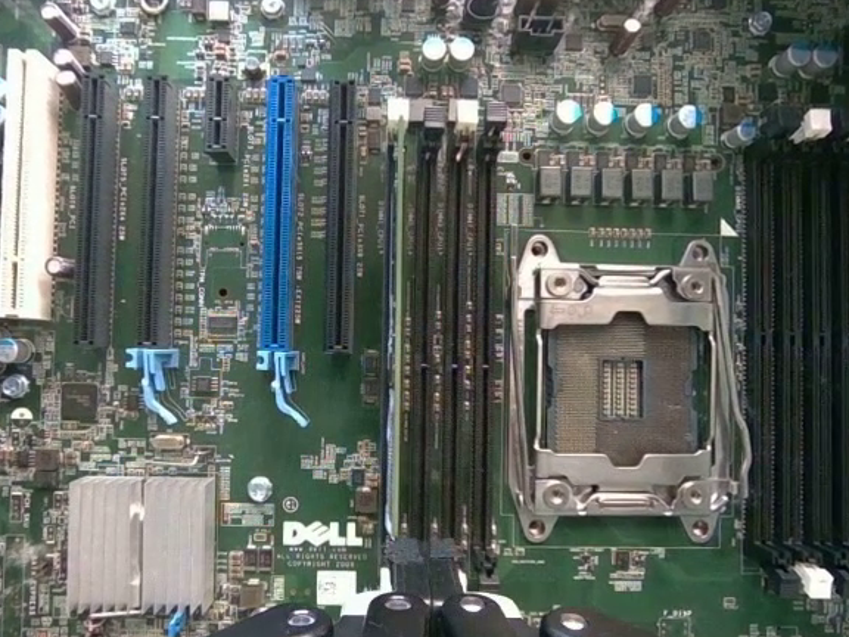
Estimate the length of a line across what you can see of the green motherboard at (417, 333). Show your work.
True size ≈ 25.7 cm
Edge pixels: (2, 333), (746, 333)
Apparent size = 746 − 2 = 744 px
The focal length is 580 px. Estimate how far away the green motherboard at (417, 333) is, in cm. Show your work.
Distance from the camera = focal length × true size / apparent size = 580 × 25.7 / 744 = 20.0 cm
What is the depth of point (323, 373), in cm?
19.9
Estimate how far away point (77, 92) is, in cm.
19.4
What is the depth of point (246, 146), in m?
0.201
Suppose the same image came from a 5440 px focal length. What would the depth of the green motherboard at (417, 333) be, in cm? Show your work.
Distance from the camera = focal length × true size / apparent size = 5440 × 25.7 / 744 = 187.9 cm
